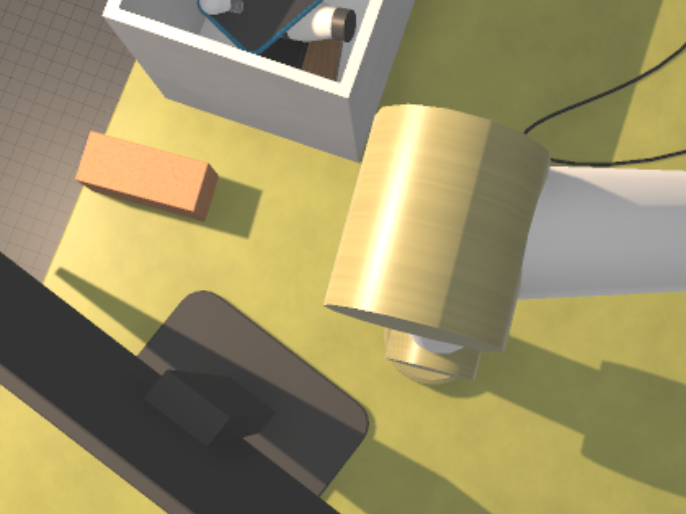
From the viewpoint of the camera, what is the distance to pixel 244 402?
0.864m

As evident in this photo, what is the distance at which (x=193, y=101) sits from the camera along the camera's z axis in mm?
1006

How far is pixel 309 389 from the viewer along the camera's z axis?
3.209 feet

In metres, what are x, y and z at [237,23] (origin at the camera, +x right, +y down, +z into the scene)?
(-0.092, -0.207, 0.922)

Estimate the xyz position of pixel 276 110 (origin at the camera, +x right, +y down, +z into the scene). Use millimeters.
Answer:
(-58, -131, 919)

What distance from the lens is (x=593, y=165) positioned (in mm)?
1001

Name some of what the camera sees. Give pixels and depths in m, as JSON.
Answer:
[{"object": "box", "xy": [147, 177], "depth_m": 0.966}]

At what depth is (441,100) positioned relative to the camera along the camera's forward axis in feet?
3.349

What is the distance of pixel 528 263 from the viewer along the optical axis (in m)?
0.386

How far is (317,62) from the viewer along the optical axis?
99.1 cm

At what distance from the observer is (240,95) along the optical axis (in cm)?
91.3
